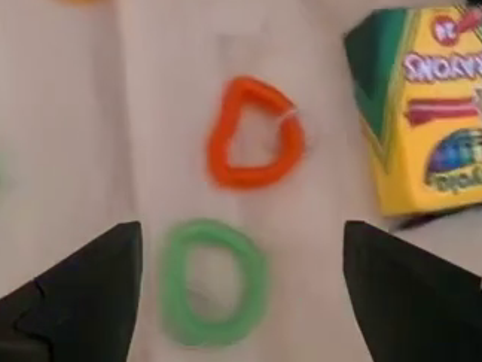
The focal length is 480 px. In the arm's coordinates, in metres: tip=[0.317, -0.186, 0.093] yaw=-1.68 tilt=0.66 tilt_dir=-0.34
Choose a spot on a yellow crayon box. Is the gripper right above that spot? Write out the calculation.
Yellow crayon box: pixel (441, 100)
Where the gripper would land: (187, 275)
Offset right in the image ~ 0.114 m
Offset up in the image ~ 0.077 m
Image right, in the arm's axes = (cos(yaw), sin(yaw)) = (cos(-1.68), sin(-1.68)) = (-0.109, -0.994)
Image up, in the arm's axes = (-sin(yaw), cos(yaw)) = (0.994, -0.109)
Move = offset right * image right + offset up * image up = 0.114 * (-0.109, -0.994) + 0.077 * (0.994, -0.109) = (0.064, -0.122) m
New position = tip + move = (0.317, -0.186) + (0.064, -0.122) = (0.381, -0.308) m
Length of the move = sqrt(0.064**2 + (-0.122)**2) = 0.138 m
Lined up (within 0.02 m)? 0.138 >= 0.02, so no
